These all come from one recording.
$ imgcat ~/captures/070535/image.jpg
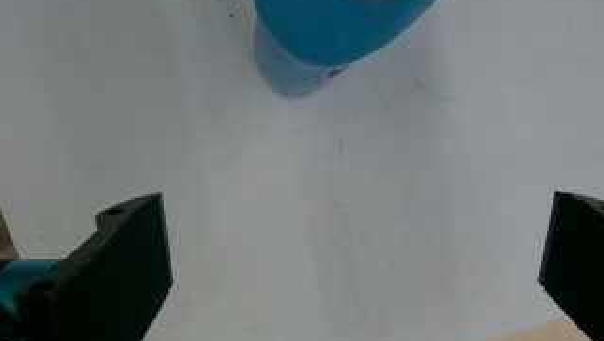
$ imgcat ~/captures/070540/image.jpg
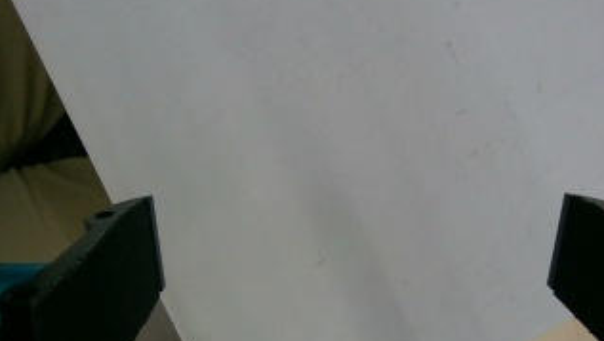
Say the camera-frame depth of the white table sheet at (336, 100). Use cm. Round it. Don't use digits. Twenty-seven centimetres
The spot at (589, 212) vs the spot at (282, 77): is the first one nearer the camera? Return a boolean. True
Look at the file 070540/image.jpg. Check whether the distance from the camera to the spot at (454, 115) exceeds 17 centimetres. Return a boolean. True
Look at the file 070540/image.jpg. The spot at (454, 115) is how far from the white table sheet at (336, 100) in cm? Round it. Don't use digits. Eight centimetres
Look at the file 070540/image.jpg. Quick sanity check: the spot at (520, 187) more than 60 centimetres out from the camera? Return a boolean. False
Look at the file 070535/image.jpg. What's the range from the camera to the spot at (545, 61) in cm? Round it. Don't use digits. Thirty centimetres
